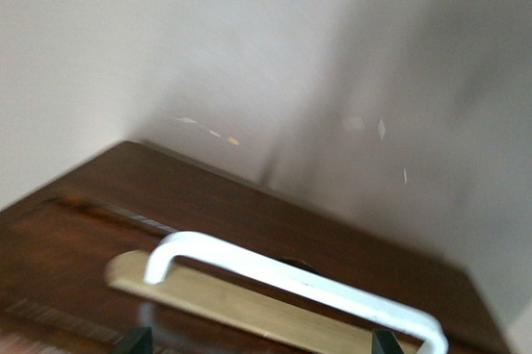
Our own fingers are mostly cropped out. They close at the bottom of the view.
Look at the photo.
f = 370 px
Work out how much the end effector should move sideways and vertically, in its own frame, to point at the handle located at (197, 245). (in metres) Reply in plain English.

In the gripper's frame, pointing the fingers straight at the handle located at (197, 245) calls for a shift of 0.033 m left and 0.037 m up.

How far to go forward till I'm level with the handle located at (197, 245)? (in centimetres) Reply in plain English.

The fingertips would come level with the handle located at (197, 245) after a forward move of 2.2 cm.

